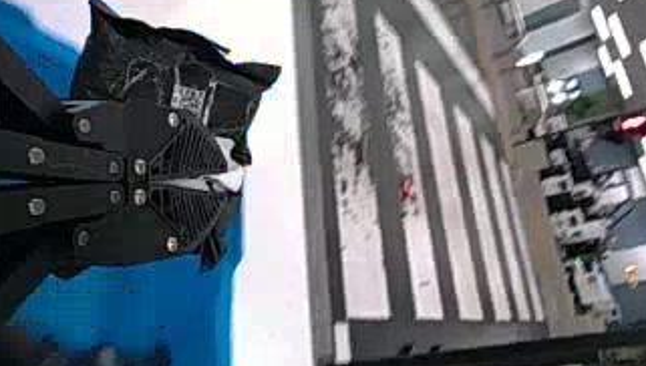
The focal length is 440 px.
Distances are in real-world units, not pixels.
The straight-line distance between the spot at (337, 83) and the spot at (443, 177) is 1.59 m.
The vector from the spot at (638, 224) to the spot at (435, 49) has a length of 4.83 m.
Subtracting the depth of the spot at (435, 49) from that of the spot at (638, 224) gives 1.90 m.
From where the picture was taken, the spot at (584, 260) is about 7.14 m away.
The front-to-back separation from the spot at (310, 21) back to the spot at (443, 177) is 1.22 m.
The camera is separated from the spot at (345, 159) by 2.31 m.
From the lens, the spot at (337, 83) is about 2.47 m away.
